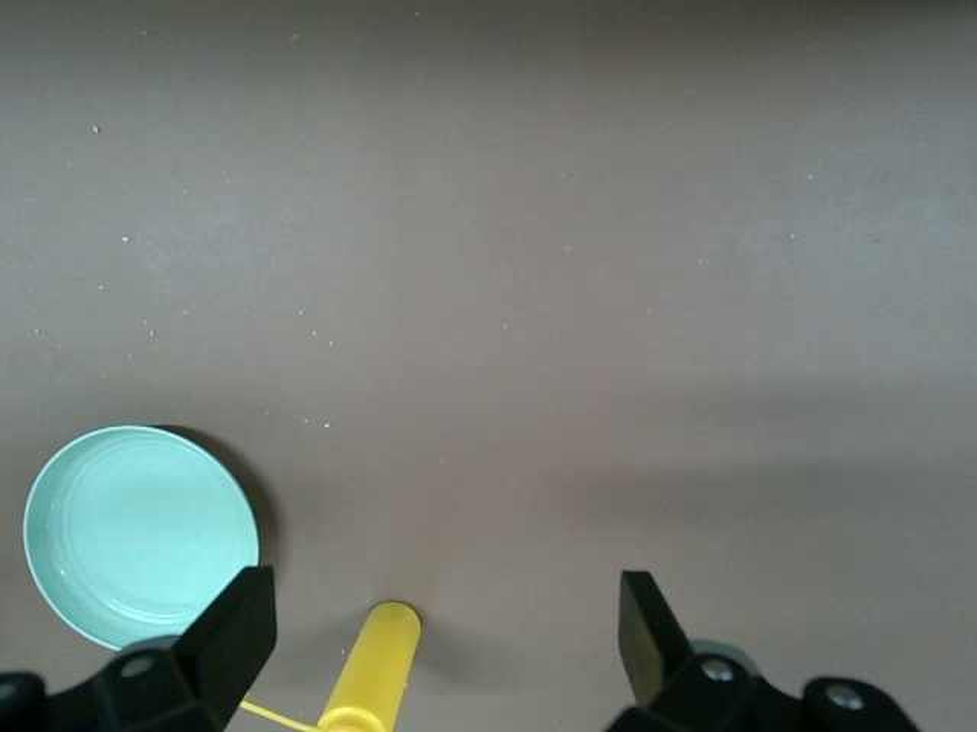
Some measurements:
**Question:** If the end effector wanted to touch the yellow bottle at (x=373, y=664), how should it shift along each of its own axes? No need to be exact. Write numbers in words.
**Answer:** seven centimetres left, then eighteen centimetres down, then twenty-four centimetres forward

